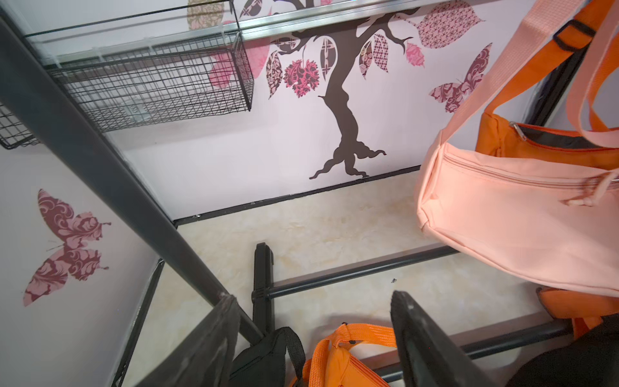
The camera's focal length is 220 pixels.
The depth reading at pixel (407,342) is 3 inches.
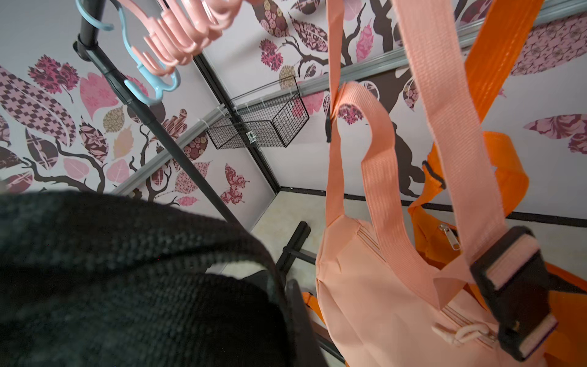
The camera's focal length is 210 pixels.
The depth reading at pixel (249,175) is 37 inches.
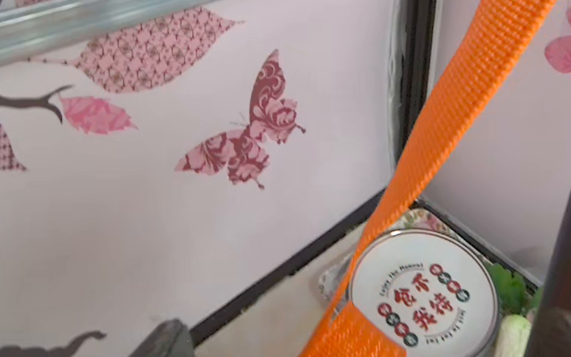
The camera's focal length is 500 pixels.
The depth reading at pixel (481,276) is 28 inches.
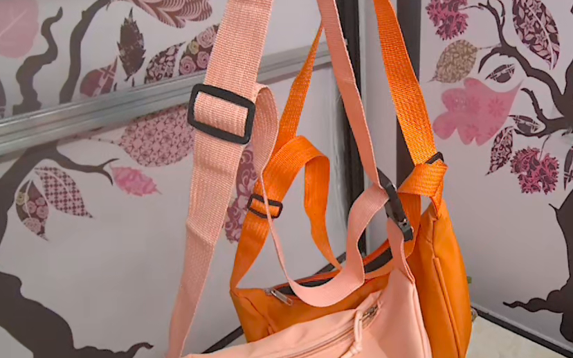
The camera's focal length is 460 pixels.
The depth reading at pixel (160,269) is 32 inches.
